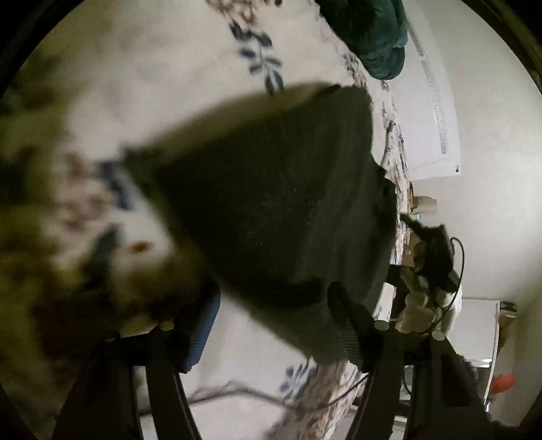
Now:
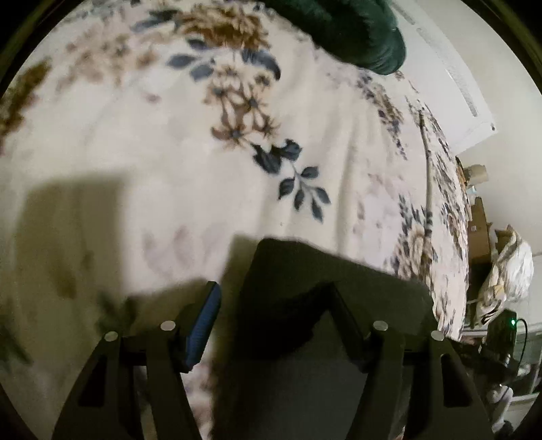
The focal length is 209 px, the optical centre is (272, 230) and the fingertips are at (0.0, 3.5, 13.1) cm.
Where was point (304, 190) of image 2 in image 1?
[262, 66]
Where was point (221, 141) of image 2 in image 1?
[209, 6]
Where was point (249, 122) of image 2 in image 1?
[238, 8]
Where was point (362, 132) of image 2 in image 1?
[333, 81]
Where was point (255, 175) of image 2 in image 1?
[223, 33]
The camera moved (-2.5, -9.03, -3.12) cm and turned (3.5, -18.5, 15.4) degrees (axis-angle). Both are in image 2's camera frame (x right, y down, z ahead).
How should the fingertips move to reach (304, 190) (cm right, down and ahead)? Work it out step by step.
In image 1: (262, 66)
Lens distortion: too large to triangulate
Depth ≈ 17.2 cm
Right of the camera = (x − centre x) × depth ÷ focal length = (304 − 272) × 17.2 ÷ 209 = 2.6 cm
Down from the camera = (y − centre y) × depth ÷ focal length = (190 − 230) × 17.2 ÷ 209 = -3.3 cm
Offset = (right, down, depth) − fingertips = (2.6, -3.3, 17.2) − (0.0, 3.5, 13.1) = (2.6, -6.8, 4.1) cm
Between the fingers? no
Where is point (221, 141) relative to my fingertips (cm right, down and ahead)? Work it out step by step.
In image 1: (209, 6)
Lens distortion: too large to triangulate
Depth ≈ 14.3 cm
Right of the camera ≈ -3.8 cm
Down from the camera ≈ -6.6 cm
Offset = (right, down, depth) − fingertips = (-3.8, -6.6, 14.3) − (0.0, 3.5, 13.1) = (-3.8, -10.1, 1.2) cm
Between the fingers? no
